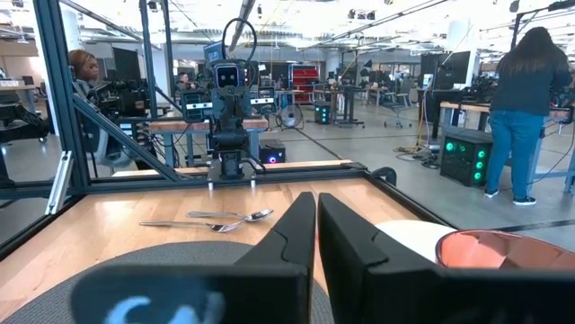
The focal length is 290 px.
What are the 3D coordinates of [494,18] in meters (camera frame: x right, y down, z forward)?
(3.010, -2.064, 4.188)

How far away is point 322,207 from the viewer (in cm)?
9.6

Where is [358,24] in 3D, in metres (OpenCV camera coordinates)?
(1.206, -2.297, 4.895)

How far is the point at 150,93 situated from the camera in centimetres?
215.8

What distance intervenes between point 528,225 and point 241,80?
2738 mm

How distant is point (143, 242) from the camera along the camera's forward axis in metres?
0.496

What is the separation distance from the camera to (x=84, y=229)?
21.27 inches

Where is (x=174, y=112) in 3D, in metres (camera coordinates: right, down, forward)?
(-0.900, -0.392, 2.354)

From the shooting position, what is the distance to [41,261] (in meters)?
0.448

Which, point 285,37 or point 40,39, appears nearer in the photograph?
point 40,39

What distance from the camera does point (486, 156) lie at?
9.847 feet

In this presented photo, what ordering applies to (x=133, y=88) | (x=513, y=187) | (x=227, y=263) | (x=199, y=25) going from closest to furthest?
(x=227, y=263)
(x=133, y=88)
(x=513, y=187)
(x=199, y=25)

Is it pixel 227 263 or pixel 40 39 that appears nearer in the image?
pixel 227 263

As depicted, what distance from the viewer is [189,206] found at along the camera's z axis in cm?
63.6

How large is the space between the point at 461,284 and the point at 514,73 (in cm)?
312.9

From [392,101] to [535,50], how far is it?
288.5cm

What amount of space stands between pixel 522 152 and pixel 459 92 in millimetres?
1233

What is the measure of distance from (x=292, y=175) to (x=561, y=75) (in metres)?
2.778

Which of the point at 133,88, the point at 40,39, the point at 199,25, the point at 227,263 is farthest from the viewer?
the point at 199,25

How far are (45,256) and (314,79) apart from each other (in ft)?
15.720

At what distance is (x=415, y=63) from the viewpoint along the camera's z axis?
5.186 m

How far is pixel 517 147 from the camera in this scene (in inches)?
100.30

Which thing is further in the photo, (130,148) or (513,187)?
(513,187)
